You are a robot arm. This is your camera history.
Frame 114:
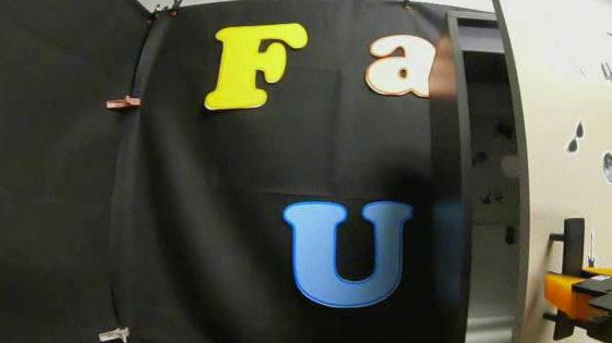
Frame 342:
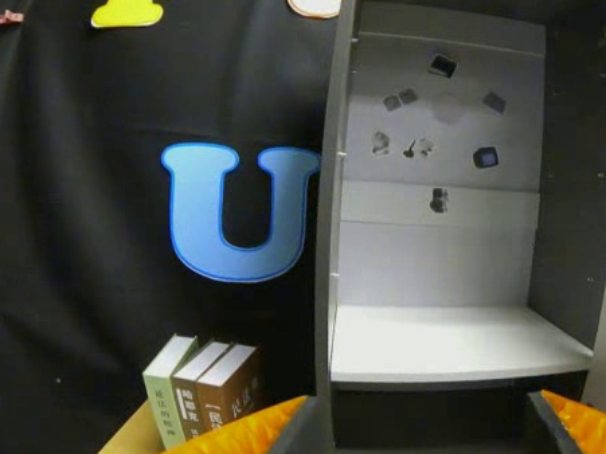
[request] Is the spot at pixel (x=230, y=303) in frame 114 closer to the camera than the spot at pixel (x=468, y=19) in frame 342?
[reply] no
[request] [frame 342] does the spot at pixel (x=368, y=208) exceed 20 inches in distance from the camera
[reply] yes
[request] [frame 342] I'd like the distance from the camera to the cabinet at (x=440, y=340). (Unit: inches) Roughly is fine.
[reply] 23
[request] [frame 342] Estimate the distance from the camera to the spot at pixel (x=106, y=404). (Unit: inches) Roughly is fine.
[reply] 37
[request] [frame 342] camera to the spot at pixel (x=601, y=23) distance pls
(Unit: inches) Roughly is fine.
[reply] 17
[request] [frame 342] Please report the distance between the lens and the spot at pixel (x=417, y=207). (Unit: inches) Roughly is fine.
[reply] 29
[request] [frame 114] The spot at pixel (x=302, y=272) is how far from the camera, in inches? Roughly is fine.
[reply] 35
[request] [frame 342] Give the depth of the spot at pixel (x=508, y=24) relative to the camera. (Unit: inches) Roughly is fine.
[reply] 26
